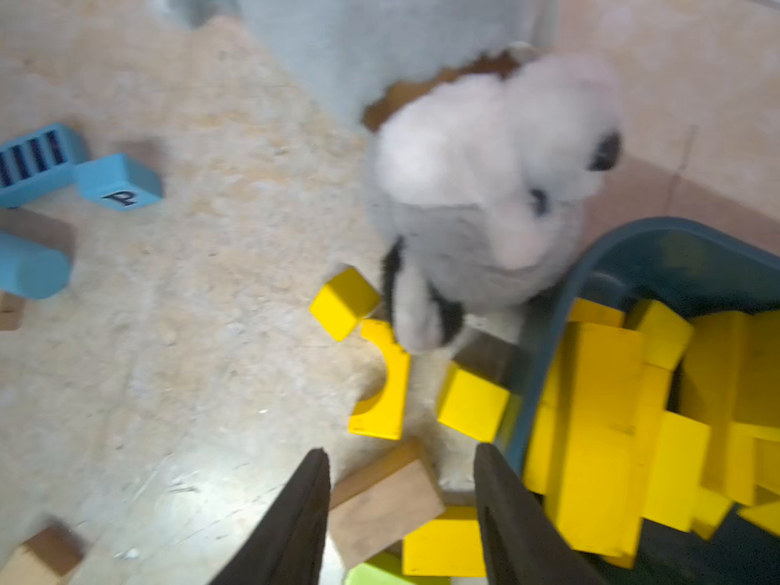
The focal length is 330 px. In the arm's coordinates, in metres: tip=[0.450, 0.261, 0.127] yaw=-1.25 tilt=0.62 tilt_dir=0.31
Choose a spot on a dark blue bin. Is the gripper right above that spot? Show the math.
Dark blue bin: at (673, 261)
Where the gripper would land: (399, 413)
Offset right in the picture ≈ 0.145 m
Offset up in the picture ≈ 0.077 m
Picture right, in the arm's axes = (cos(yaw), sin(yaw)) = (cos(-1.25), sin(-1.25)) = (0.315, -0.949)
Picture up, in the arm's axes = (-sin(yaw), cos(yaw)) = (0.949, 0.315)
Move = offset right · picture right + offset up · picture up = 0.145 · (0.315, -0.949) + 0.077 · (0.949, 0.315) = (0.119, -0.113) m
Target = tip + move = (0.450, 0.261) + (0.119, -0.113) = (0.569, 0.148) m
Length of the move = √(0.119² + (-0.113)²) = 0.164 m
Lined up (within 0.02 m)? 0.164 ≥ 0.02, so no
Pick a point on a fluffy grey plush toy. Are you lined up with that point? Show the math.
Fluffy grey plush toy: at (491, 123)
Where the gripper would land: (399, 413)
Offset right in the picture ≈ 0.032 m
Offset up in the picture ≈ 0.111 m
Picture right, in the arm's axes = (cos(yaw), sin(yaw)) = (cos(-1.25), sin(-1.25)) = (0.315, -0.949)
Picture up, in the arm's axes = (-sin(yaw), cos(yaw)) = (0.949, 0.315)
Move = offset right · picture right + offset up · picture up = 0.032 · (0.315, -0.949) + 0.111 · (0.949, 0.315) = (0.115, 0.005) m
Target = tip + move = (0.450, 0.261) + (0.115, 0.005) = (0.565, 0.266) m
Length of the move = √(0.115² + 0.005²) = 0.115 m
Lined up (within 0.02 m)? 0.115 ≥ 0.02, so no
